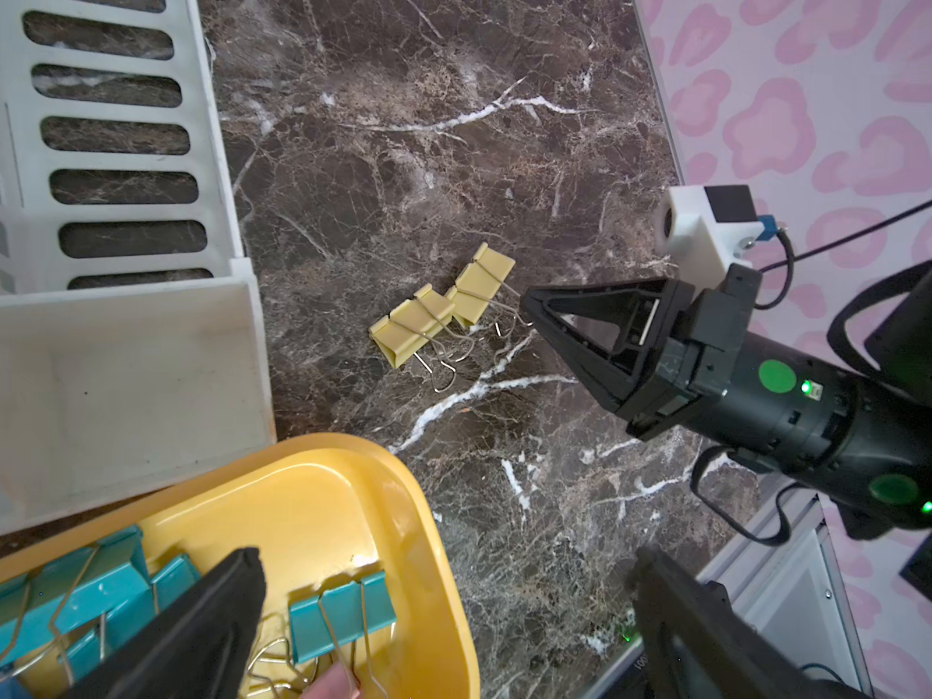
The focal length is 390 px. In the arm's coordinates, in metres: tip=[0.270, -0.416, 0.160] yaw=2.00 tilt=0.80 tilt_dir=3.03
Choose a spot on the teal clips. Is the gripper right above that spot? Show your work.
Teal clips: pixel (342, 611)
Spot straight below the gripper: (328, 491)
Gap right in the picture ≈ 0.010 m
Gap up in the picture ≈ -0.056 m
Picture right, in the arm's axes = (cos(yaw), sin(yaw)) = (cos(2.00), sin(2.00)) = (-0.416, 0.909)
Picture up, in the arm's axes = (-sin(yaw), cos(yaw)) = (-0.909, -0.416)
Move = gap right * picture right + gap up * picture up = 0.010 * (-0.416, 0.909) + (-0.056) * (-0.909, -0.416) = (0.047, 0.032) m
Goal = tip + move = (0.270, -0.416) + (0.047, 0.032) = (0.317, -0.384) m
Length of the move = sqrt(0.047^2 + 0.032^2) = 0.057 m
Lined up (within 0.02 m)? 0.057 >= 0.02, so no
